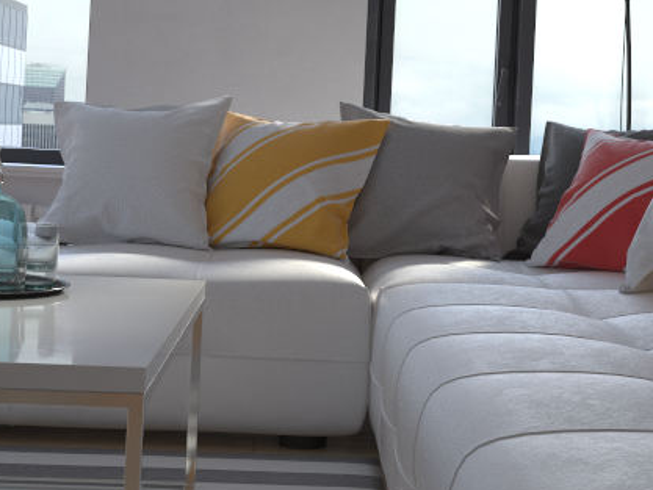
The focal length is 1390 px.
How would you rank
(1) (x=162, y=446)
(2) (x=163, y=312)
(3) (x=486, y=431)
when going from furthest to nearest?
1. (1) (x=162, y=446)
2. (2) (x=163, y=312)
3. (3) (x=486, y=431)

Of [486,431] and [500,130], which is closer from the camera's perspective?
[486,431]

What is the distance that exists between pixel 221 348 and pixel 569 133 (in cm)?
139

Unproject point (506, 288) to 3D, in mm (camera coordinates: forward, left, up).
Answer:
(3037, -394, -95)

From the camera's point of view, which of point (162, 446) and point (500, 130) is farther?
point (500, 130)

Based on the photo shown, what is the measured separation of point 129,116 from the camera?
4002mm

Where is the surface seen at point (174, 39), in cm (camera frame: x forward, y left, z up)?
(504, 55, 75)

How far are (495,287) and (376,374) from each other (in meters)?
0.33

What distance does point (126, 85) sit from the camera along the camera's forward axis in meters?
5.05

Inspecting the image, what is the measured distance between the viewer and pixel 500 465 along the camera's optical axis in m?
1.50

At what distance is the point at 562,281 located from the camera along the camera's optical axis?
11.2ft

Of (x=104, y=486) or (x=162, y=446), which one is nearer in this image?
(x=104, y=486)

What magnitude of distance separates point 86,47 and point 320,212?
205 cm

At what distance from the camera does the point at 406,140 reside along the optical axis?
399 centimetres

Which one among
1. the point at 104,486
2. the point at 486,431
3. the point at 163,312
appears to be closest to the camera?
the point at 486,431

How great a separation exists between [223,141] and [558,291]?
1355 millimetres

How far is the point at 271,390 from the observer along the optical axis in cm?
328

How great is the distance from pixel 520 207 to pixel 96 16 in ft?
5.95

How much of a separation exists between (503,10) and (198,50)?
1265 mm

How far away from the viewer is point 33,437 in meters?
3.42

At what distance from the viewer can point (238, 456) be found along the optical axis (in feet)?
10.6

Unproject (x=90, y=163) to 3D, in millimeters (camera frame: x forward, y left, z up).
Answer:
(3917, 659, 230)

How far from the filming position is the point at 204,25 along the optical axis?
198 inches
